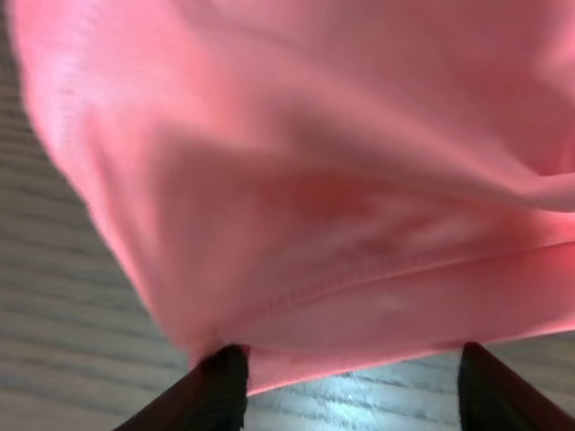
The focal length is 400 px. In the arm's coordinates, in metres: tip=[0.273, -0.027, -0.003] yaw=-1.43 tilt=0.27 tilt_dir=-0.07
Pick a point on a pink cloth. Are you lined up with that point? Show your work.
Pink cloth: at (388, 179)
Going straight down, the gripper lands at: (339, 344)
Error right in the picture ≈ 0.011 m
Error up in the picture ≈ 0.043 m
Picture right, in the arm's axes = (cos(yaw), sin(yaw)) = (cos(-1.43), sin(-1.43)) = (0.140, -0.990)
Picture up, in the arm's axes = (-sin(yaw), cos(yaw)) = (0.990, 0.140)
Move = error right × picture right + error up × picture up = 0.011 × (0.140, -0.990) + 0.043 × (0.990, 0.140) = (0.044, -0.005) m
New position = tip + move = (0.273, -0.027) + (0.044, -0.005) = (0.317, -0.032) m
Length of the move = √(0.044² + (-0.005)²) = 0.044 m
Lined up (within 0.02 m)? 0.044 ≥ 0.02, so no
